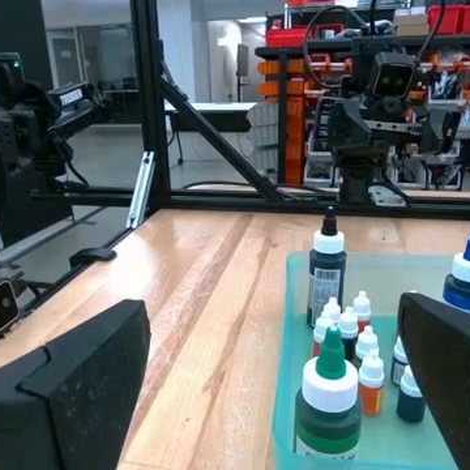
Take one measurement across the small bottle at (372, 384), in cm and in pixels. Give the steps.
Real size ≈ 4.3 cm
Edges: (372, 355), (372, 414)
Size in pixels = 414 - 355 = 59 px
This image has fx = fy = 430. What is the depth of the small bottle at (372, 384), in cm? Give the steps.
Depth = focal length × real size / size in pixels = 430 × 4.3 / 59 = 31.3 cm
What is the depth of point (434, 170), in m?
2.15
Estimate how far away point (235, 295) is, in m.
0.48
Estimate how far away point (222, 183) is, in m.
0.88
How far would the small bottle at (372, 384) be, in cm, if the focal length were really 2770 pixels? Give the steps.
Depth = focal length × real size / size in pixels = 2770 × 4.3 / 59 = 201.9 cm
